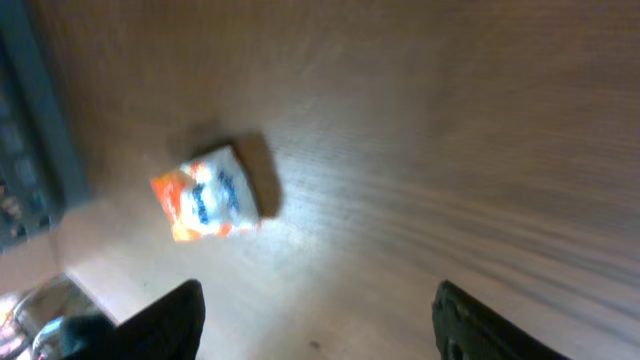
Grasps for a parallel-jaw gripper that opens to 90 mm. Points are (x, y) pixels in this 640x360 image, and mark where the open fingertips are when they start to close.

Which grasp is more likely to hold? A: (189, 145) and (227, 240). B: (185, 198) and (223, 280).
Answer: A

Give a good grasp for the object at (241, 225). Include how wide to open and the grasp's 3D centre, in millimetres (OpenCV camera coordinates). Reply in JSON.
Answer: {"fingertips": [[193, 143], [231, 240]], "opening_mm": 71, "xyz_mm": [-72, 10, 223]}

